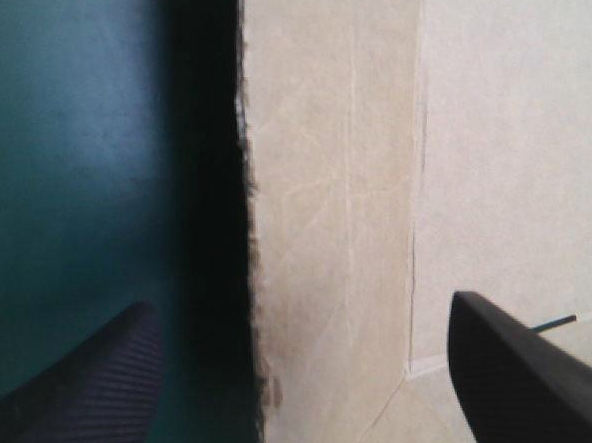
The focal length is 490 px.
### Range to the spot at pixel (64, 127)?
13.1 cm

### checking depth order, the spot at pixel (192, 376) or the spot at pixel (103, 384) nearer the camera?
the spot at pixel (103, 384)

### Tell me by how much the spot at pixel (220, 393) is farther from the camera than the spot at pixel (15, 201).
4.3 cm

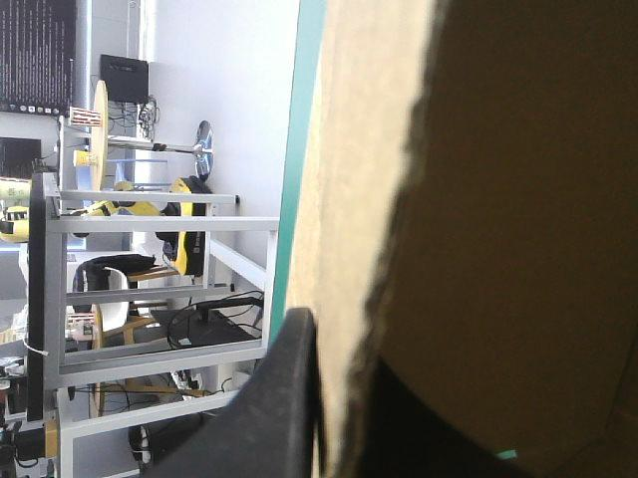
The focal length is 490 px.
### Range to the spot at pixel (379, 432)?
6.8 cm

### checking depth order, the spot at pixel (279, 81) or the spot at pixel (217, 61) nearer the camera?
the spot at pixel (279, 81)

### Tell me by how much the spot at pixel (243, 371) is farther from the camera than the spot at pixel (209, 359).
39.0 cm

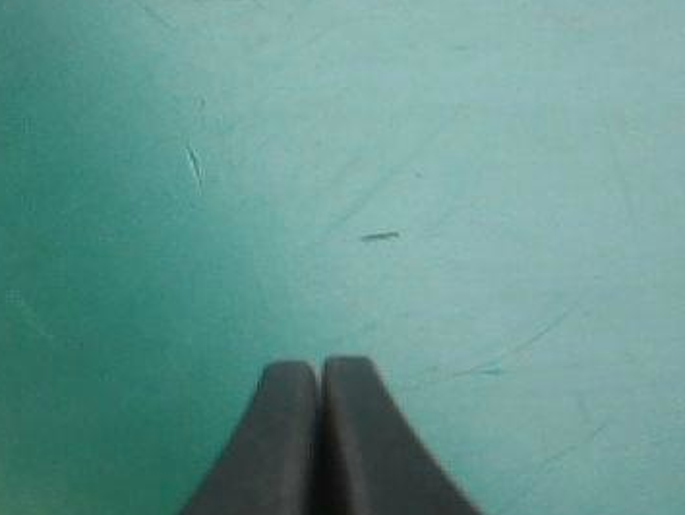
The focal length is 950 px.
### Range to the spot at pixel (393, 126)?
23.2 cm

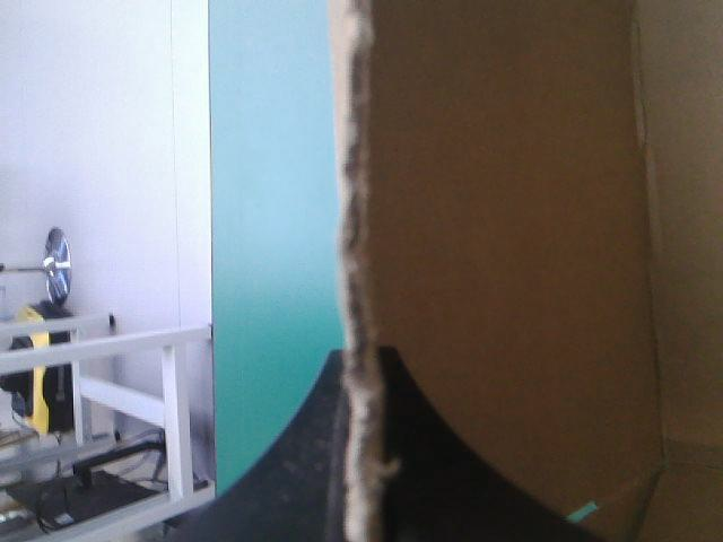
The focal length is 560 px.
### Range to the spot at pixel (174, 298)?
243.9 cm

